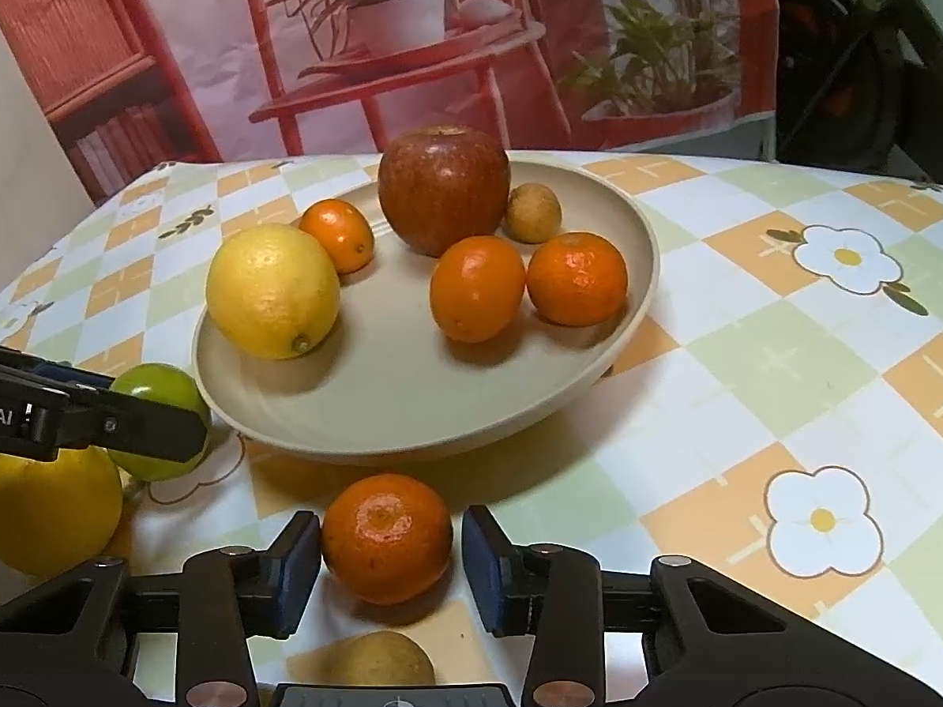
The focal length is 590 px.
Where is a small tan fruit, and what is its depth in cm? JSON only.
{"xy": [534, 213], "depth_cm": 24.9}
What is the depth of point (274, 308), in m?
0.22
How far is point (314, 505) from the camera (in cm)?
19.8
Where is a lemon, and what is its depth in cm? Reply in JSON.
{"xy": [273, 292], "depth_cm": 22.0}
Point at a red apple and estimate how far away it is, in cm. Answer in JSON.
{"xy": [445, 189], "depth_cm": 23.8}
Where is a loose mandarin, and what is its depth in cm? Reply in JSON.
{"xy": [388, 537], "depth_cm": 13.2}
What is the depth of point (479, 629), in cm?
14.7
